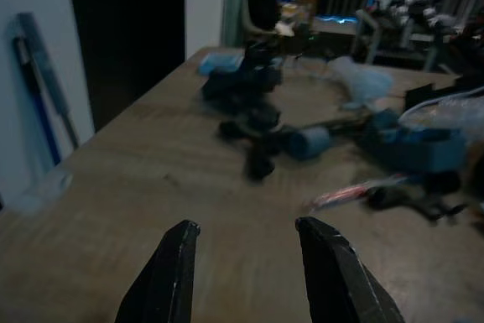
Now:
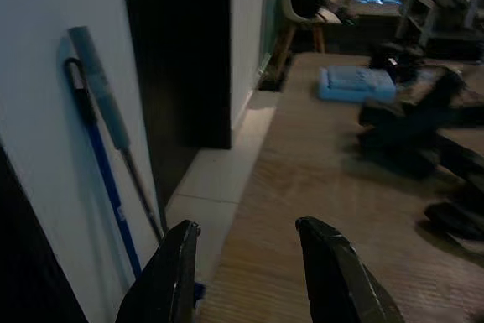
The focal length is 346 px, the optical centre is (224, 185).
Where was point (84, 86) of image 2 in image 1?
[30, 61]
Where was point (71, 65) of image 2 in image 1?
[19, 43]
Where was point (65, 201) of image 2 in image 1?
[12, 153]
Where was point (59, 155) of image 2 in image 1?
[7, 114]
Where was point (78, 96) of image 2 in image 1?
[24, 69]
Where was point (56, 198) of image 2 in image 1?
[3, 148]
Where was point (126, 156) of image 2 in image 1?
[65, 121]
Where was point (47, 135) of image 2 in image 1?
out of view
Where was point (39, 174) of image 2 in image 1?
out of view
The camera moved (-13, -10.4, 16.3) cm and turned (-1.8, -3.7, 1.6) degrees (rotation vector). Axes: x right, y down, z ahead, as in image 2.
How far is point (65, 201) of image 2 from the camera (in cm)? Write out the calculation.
Match in image 1: (12, 153)
Lens distortion: small
Corrected for the turn = (12, 153) rotated by (1.8, 3.7, -1.6) degrees = (40, 149)
Parallax in y = 149 - 201 = -52 px
Pixels from centre = 149 - 185 = -36 px
Depth = (focal length × move down - pixels from centre × move ahead) / parallax = (346 × (-10.4) - (-36) × 16.3) / (-52) = (-3598.4 - (-586.8)) / (-52) = -3011.6 / (-52) = 57.9 cm
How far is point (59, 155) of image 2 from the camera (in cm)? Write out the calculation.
Match in image 1: (7, 114)
Lens distortion: small
Corrected for the turn = (7, 114) rotated by (1.8, 3.7, -1.6) degrees = (34, 111)
Parallax in y = 111 - 155 = -44 px
Pixels from centre = 111 - 185 = -74 px
Depth = (focal length × move down - pixels from centre × move ahead) / parallax = (346 × (-10.4) - (-74) × 16.3) / (-44) = (-3598.4 - (-1206.2)) / (-44) = -2392.2 / (-44) = 54.4 cm
